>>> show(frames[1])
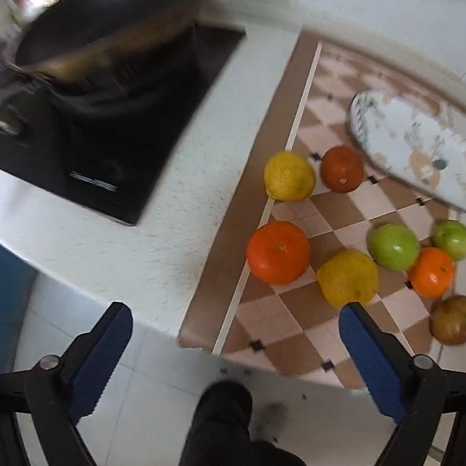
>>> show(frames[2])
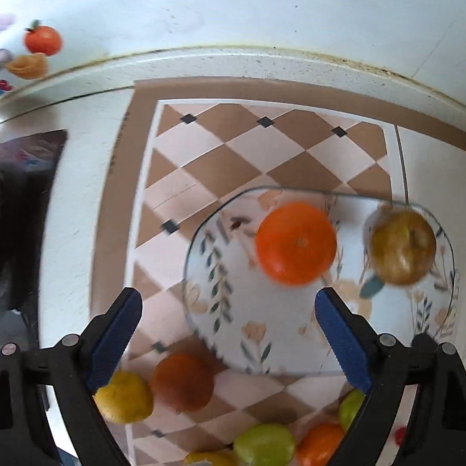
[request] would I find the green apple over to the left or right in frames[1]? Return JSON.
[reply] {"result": "right"}
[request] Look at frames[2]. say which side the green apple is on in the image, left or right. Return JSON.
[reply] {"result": "right"}
